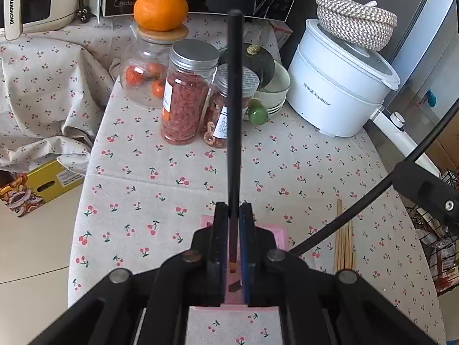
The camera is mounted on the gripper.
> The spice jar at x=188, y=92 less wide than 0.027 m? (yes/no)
No
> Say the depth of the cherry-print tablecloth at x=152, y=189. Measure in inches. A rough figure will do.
11 in
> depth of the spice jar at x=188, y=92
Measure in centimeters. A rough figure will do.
27 cm
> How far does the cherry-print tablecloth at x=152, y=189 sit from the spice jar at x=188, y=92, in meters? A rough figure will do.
0.13 m
